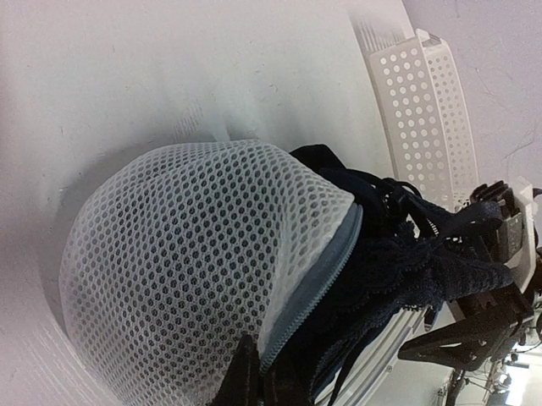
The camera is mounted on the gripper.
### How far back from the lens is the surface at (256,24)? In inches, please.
9.1 in, roughly.

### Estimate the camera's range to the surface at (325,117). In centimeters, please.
Roughly 28.5 cm.

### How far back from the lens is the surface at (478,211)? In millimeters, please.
Roughly 121 mm from the viewpoint.

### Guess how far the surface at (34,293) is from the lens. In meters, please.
I'd say 0.125 m.

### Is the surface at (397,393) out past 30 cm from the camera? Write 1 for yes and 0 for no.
1

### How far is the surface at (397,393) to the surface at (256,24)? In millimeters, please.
Somewhere around 600 mm.

